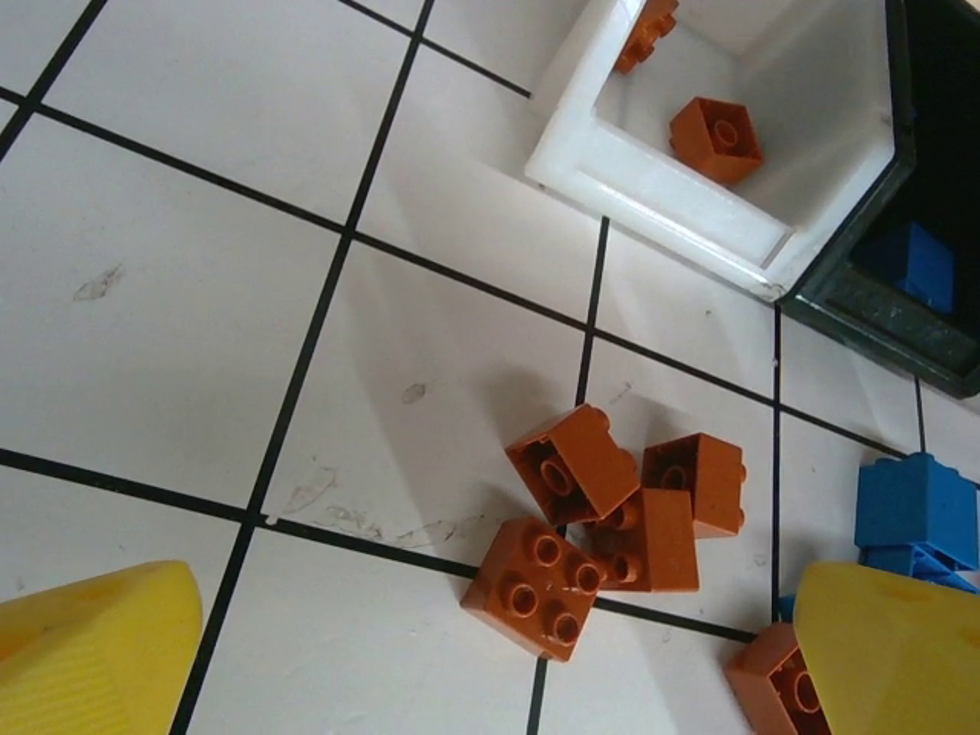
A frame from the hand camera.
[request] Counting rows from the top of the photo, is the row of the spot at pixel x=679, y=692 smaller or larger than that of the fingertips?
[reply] Larger.
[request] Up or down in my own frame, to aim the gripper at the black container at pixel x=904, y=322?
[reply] Down.
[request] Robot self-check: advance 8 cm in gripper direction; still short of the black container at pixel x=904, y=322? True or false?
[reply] True.
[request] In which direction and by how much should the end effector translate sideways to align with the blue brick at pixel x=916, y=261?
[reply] Right 20.5 cm.
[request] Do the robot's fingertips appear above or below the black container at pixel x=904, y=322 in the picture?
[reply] Below.
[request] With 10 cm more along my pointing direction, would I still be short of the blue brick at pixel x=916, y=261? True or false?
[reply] True.
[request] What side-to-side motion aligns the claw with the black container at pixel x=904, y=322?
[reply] Right 18.1 cm.
